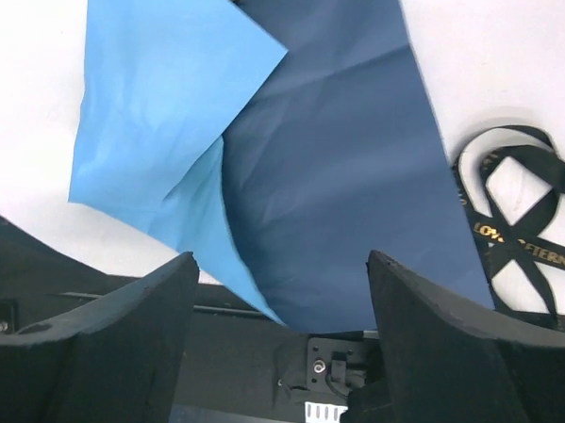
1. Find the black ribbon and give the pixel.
[525, 252]
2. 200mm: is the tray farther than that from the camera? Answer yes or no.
I don't see the tray anywhere in the frame.
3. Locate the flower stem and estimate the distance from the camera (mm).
I can't find the flower stem in this picture.
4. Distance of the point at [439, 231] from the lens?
393mm
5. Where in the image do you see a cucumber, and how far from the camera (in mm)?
I don't see the cucumber anywhere in the frame.
